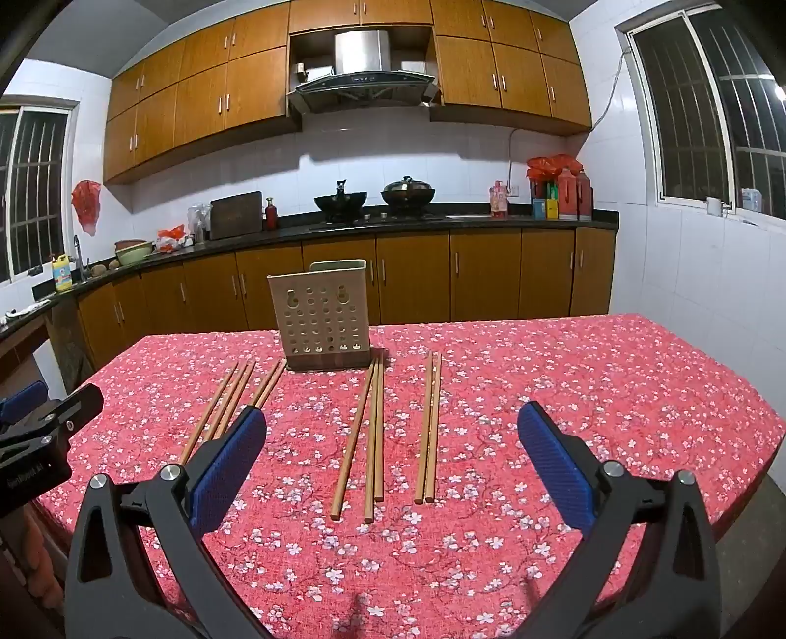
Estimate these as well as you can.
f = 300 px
[request] Can you tell whether the perforated beige utensil holder seen at [320, 304] is broader than 6 cm?
[reply] yes
[request] Tell which is farther away: the pale chopstick seen at [337, 507] or the perforated beige utensil holder seen at [320, 304].
[reply] It would be the perforated beige utensil holder.
[request] Depth reading at the cloth seen at [465, 564]?
[reply] That's 15.3 cm.
